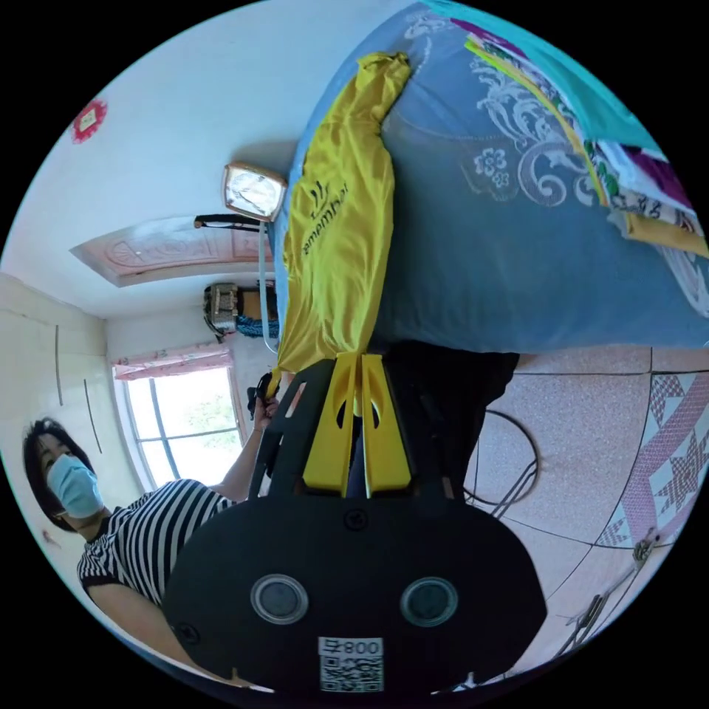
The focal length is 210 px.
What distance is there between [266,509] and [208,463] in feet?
16.132

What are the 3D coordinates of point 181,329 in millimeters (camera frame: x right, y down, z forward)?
(-3103, -554, 2904)

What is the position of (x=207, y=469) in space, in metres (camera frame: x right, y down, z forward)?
(-3.087, 2.268, 3.314)

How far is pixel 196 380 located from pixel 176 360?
56.2 cm

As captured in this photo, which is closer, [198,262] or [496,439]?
[496,439]

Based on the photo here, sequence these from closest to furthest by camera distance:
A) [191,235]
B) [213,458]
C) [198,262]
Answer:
[191,235] → [198,262] → [213,458]

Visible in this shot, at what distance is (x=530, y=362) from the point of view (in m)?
0.665

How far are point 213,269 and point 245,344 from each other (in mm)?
1561

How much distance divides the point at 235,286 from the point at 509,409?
10.519 ft

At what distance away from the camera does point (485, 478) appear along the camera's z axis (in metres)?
0.893

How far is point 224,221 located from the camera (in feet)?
4.143

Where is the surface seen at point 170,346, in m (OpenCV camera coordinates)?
(-3.295, -0.263, 2.811)

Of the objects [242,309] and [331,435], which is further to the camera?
[242,309]

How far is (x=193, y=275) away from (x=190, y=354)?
61.18 inches

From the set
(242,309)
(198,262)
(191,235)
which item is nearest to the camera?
(191,235)

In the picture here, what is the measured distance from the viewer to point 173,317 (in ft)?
9.282

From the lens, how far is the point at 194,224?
46.49 inches

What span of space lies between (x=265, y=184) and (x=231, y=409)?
3.822 meters

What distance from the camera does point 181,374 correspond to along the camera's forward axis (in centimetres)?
288.7

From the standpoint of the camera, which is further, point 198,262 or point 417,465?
point 198,262

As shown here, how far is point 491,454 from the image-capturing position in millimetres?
863

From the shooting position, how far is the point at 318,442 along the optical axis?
70 mm

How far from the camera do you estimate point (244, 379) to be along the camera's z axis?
344.8 centimetres
